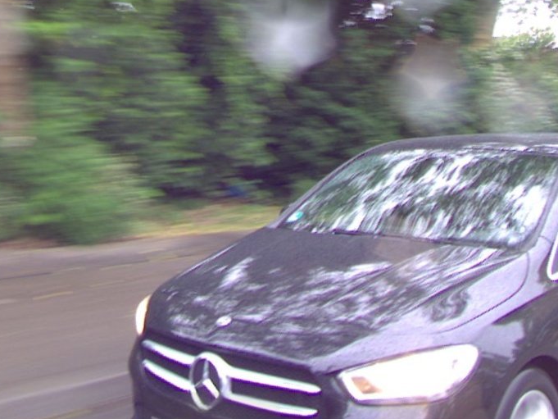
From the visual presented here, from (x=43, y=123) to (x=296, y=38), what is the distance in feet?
19.1

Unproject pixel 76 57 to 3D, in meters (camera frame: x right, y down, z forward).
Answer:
(-2.66, -1.91, 10.35)

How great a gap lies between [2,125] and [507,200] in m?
6.08

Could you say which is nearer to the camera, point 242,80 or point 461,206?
point 461,206

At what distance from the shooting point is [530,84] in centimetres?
1798

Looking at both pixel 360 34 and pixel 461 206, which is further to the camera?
pixel 360 34

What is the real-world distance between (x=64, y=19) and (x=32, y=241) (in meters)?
2.89

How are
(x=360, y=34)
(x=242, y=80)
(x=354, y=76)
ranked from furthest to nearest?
(x=354, y=76), (x=360, y=34), (x=242, y=80)

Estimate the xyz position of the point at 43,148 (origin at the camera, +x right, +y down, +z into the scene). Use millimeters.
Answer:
(-2654, -653, 8932)

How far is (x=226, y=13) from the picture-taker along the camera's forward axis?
11.8m

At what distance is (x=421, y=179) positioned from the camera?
5.64 m

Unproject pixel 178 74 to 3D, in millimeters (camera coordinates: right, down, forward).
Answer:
(-1493, -1924, 11900)

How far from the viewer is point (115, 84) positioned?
11075 millimetres

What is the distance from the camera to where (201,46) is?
12934mm

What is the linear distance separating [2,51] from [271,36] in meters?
4.40

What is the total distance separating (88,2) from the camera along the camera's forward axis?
997 centimetres

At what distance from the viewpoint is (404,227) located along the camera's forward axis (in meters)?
5.53

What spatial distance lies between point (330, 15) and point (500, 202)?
32.7 ft

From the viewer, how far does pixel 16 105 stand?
9.70 m

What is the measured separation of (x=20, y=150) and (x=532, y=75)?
40.1 ft

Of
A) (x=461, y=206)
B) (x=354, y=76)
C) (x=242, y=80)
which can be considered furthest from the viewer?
(x=354, y=76)

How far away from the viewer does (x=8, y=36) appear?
9.52 metres

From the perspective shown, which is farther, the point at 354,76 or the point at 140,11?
the point at 354,76
